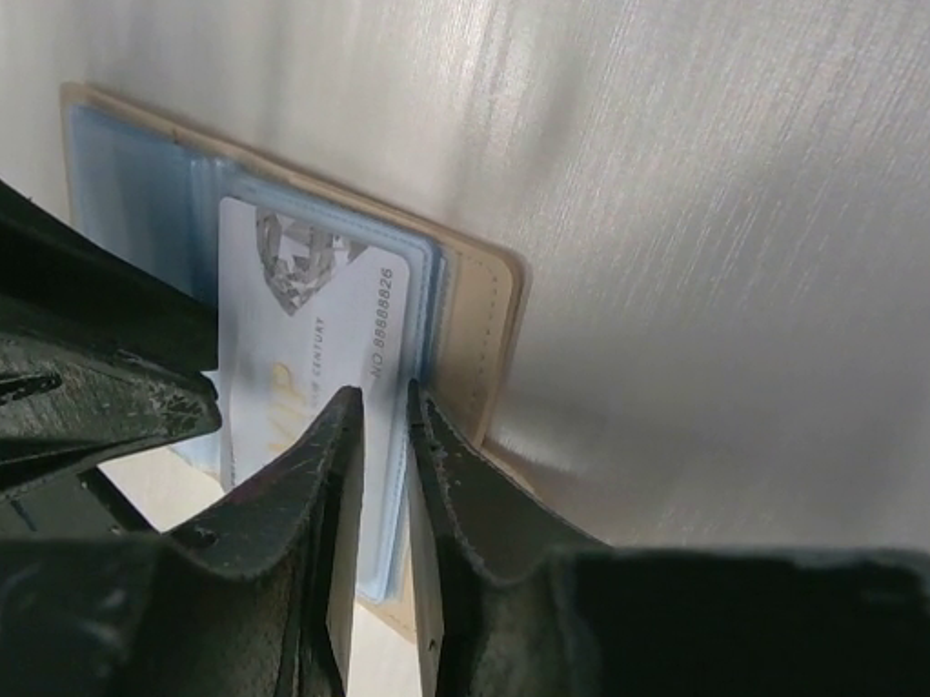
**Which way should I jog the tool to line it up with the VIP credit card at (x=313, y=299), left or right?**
Left

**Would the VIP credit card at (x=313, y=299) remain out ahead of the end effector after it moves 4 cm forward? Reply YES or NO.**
NO

